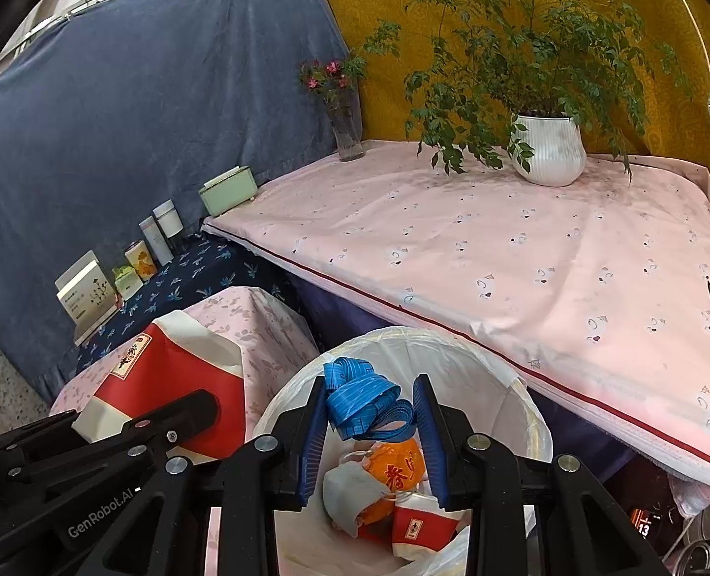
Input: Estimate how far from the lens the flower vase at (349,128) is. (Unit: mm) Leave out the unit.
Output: 1017
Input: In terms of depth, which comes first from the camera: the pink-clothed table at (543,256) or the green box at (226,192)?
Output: pink-clothed table
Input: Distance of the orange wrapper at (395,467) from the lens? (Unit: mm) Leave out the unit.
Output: 318
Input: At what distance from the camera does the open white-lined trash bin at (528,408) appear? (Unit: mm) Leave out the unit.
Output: 191
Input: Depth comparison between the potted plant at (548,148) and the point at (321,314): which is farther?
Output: point at (321,314)
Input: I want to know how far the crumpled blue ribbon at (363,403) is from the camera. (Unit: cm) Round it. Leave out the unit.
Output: 10
